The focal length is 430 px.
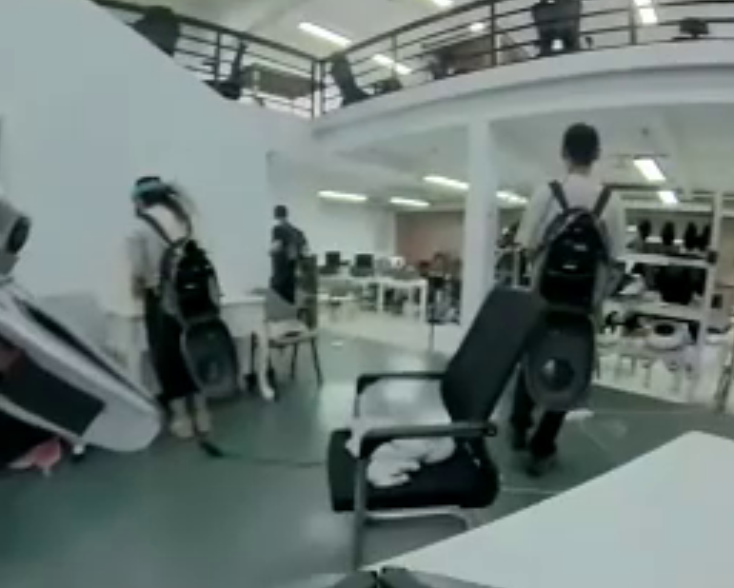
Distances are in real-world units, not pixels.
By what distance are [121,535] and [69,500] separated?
1.550 ft

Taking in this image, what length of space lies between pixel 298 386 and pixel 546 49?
4467 millimetres

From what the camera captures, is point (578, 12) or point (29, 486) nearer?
point (29, 486)

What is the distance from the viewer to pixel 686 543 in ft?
1.555

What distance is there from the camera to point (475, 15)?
16.135 ft

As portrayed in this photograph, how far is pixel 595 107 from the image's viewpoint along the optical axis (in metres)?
3.830

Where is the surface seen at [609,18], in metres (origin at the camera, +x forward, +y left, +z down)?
(3.827, -2.451, -2.931)

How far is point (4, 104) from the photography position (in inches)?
83.58

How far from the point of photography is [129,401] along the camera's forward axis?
0.190m

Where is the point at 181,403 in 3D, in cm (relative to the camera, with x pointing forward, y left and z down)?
(276.2, 129.2, 73.4)

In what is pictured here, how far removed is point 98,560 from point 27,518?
1.919ft

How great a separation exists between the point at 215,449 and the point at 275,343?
1.112 m

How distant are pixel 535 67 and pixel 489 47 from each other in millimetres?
877

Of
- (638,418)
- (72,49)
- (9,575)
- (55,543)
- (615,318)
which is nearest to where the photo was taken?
(9,575)

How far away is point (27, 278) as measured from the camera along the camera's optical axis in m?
2.326

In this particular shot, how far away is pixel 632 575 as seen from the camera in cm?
42.8

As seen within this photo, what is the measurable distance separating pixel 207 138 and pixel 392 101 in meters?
2.785

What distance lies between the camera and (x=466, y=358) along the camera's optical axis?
1544mm

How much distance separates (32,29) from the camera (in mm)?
2169

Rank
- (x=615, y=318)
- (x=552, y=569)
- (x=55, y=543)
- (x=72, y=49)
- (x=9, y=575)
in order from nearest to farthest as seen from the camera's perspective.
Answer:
(x=552, y=569)
(x=9, y=575)
(x=55, y=543)
(x=72, y=49)
(x=615, y=318)

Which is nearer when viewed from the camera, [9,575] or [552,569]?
[552,569]

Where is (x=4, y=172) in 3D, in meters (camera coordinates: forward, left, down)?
(2.176, 2.186, -0.816)
